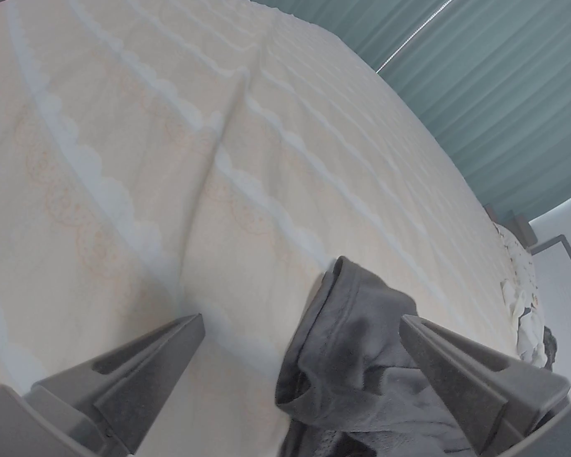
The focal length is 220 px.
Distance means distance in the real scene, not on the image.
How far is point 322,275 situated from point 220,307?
0.223 feet

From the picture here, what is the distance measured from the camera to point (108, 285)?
0.234ft

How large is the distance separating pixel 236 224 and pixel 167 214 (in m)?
0.037

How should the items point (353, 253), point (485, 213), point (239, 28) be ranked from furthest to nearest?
point (485, 213) → point (239, 28) → point (353, 253)

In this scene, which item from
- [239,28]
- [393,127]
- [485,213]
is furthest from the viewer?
[485,213]

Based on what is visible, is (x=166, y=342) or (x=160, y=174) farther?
(x=160, y=174)

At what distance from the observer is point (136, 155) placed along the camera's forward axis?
0.100 m

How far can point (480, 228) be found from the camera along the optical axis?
61.1 cm

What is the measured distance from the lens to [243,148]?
0.147 m

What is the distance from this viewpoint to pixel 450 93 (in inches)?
38.42

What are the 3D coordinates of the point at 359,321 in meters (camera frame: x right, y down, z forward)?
(0.045, 0.058, 0.124)

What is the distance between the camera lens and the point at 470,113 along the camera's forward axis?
3.223 feet

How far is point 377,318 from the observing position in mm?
132

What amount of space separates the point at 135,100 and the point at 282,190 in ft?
0.394

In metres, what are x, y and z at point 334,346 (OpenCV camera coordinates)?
(0.027, 0.066, 0.111)

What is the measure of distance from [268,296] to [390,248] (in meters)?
0.140

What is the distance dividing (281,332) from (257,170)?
0.340ft

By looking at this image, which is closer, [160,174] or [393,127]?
[160,174]

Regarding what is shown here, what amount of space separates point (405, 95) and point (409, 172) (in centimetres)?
122.7

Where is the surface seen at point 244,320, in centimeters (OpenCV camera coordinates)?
(-2.0, 4.5, 10.1)

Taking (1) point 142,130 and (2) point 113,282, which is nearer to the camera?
(2) point 113,282

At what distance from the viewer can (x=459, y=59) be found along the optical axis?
0.814 meters

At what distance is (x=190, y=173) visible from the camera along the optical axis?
0.111 meters
